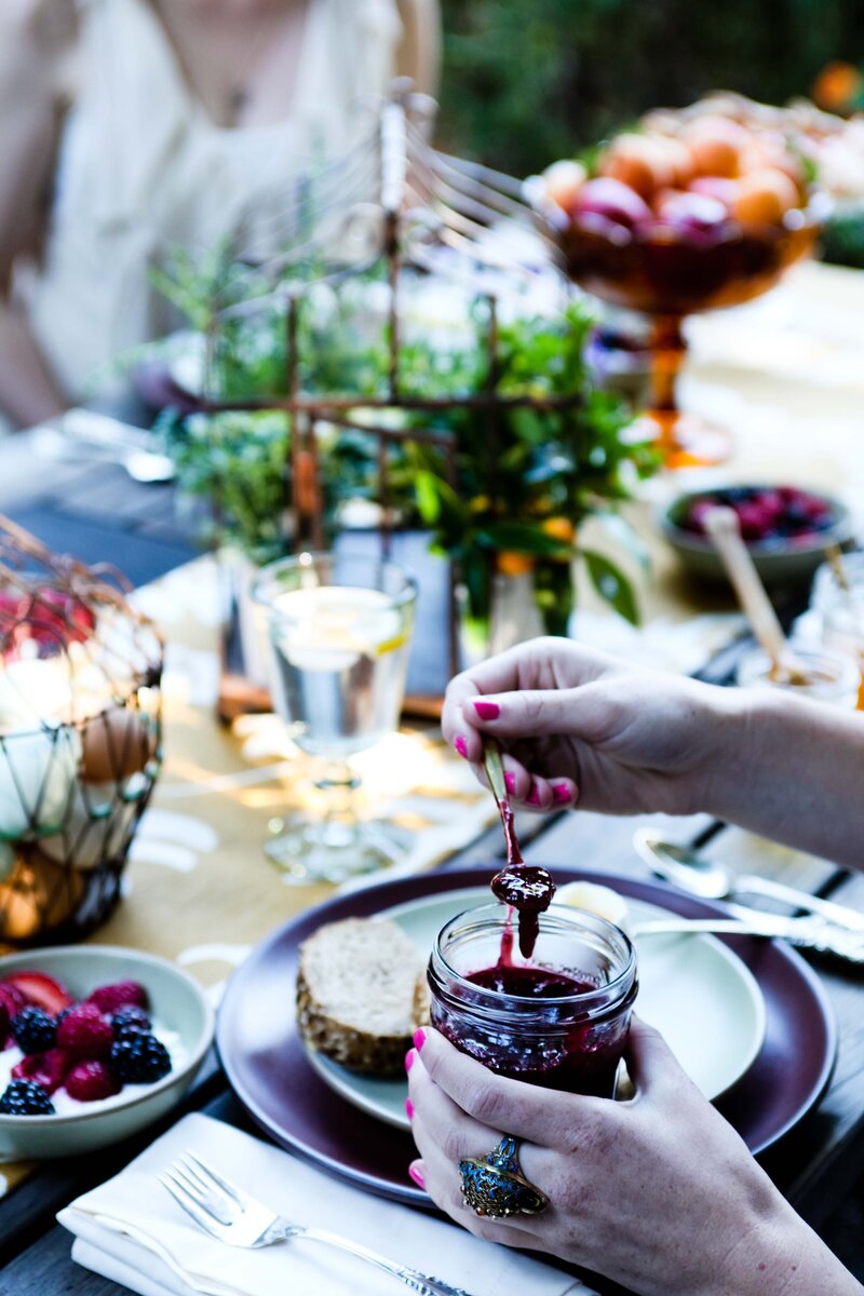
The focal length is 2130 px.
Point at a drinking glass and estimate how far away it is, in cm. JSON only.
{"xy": [336, 696], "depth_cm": 110.4}
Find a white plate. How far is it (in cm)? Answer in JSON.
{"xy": [667, 999], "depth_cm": 98.3}
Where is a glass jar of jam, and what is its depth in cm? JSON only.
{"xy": [537, 996], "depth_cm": 85.0}
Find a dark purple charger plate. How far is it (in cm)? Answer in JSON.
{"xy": [388, 1148], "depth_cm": 89.8}
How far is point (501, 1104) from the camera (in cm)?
79.0
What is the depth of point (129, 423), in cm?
178.8
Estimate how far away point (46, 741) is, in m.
1.010
